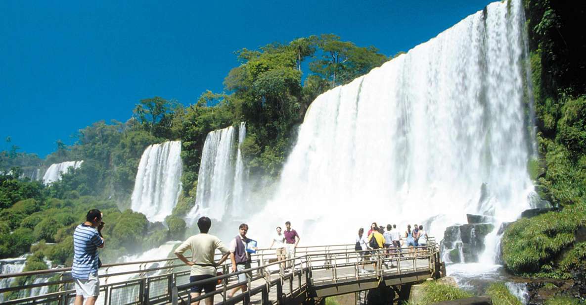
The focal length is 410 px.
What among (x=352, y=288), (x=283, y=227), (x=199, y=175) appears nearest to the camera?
(x=352, y=288)

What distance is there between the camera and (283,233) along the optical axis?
1045cm

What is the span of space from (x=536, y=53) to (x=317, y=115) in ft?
56.7

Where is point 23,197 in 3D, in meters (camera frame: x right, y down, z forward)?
(-30.35, 5.05, 46.09)

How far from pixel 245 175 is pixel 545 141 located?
26.2 meters

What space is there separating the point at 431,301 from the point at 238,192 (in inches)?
1174

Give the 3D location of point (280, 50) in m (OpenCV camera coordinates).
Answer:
(-1.50, -11.84, 47.59)

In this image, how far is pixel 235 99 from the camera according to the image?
4319cm

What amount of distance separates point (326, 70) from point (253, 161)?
614 inches

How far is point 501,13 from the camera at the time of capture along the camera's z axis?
20.0m

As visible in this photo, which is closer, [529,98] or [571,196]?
[571,196]

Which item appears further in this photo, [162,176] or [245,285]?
[162,176]

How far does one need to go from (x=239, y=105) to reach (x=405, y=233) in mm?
29110

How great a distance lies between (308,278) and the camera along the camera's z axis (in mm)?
9297

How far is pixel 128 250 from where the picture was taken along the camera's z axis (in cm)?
3044

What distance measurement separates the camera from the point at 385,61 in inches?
1897

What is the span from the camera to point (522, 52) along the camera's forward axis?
19125mm

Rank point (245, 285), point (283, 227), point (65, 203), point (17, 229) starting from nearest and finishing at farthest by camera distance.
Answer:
point (245, 285)
point (283, 227)
point (17, 229)
point (65, 203)

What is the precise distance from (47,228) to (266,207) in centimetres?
1814

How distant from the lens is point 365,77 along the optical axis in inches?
1153

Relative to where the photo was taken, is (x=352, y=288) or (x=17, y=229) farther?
(x=17, y=229)

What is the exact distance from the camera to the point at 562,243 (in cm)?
1186

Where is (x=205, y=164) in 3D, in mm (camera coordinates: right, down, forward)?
(-9023, 1249, 42125)
